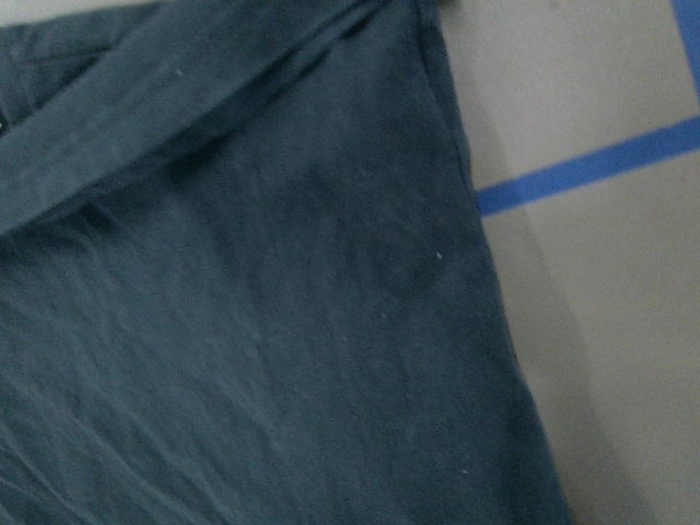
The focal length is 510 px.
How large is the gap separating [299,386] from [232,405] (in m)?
0.044

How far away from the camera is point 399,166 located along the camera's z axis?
0.187 metres

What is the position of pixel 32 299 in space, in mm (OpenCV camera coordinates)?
(-186, 22, 295)

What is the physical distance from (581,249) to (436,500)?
12.0 centimetres

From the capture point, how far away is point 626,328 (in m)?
0.176

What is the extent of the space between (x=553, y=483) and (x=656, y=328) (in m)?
0.075

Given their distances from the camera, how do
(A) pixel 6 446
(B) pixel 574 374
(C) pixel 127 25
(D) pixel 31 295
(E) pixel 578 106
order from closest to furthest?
(E) pixel 578 106 → (B) pixel 574 374 → (C) pixel 127 25 → (D) pixel 31 295 → (A) pixel 6 446

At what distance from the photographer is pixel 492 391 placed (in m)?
0.197

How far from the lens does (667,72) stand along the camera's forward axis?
152 millimetres

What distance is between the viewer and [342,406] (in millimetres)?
222

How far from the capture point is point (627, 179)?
6.44 inches

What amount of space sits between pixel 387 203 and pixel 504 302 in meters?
0.057

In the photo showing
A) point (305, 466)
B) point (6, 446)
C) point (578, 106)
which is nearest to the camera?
point (578, 106)

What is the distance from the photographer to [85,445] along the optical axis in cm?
31.5

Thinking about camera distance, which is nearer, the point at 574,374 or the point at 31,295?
the point at 574,374

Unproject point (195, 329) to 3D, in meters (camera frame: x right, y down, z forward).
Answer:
(-0.075, 0.033, 0.244)

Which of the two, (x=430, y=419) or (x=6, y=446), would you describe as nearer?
(x=430, y=419)

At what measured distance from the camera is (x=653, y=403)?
0.179 meters

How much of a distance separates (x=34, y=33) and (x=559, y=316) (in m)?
0.264

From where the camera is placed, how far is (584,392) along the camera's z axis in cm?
18.7

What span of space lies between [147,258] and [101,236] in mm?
31

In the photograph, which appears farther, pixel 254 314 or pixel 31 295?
pixel 31 295

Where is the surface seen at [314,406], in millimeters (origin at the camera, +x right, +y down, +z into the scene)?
(-17, 66, 229)
